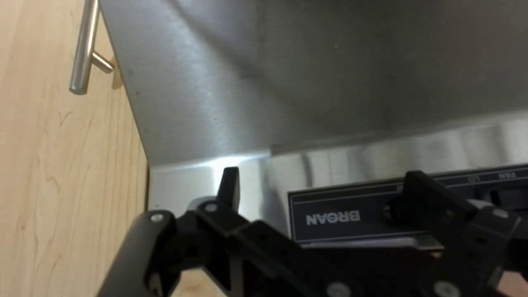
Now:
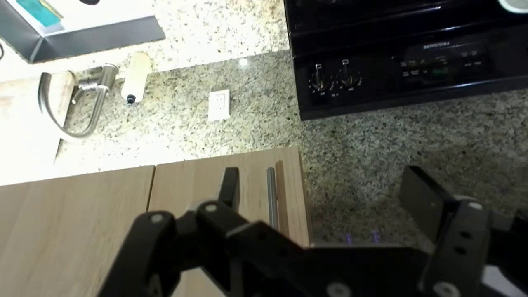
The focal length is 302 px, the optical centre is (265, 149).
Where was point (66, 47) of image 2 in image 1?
out of view
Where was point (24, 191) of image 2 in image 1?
out of view
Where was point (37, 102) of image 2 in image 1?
out of view
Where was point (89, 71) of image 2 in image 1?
out of view
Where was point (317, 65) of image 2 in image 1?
out of view
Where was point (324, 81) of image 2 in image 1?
out of view
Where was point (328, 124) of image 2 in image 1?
out of view
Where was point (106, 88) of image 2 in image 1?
out of view
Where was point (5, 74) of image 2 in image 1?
out of view
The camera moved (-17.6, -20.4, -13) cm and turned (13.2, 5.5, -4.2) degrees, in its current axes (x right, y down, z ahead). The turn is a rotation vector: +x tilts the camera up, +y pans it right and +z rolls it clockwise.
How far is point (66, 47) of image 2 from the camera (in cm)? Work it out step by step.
Match in image 1: out of view, so can't triangulate
Depth by eye: about 104.1 cm
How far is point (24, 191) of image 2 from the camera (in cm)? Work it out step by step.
Match in image 1: out of view, so can't triangulate
Depth by eye: about 55.6 cm
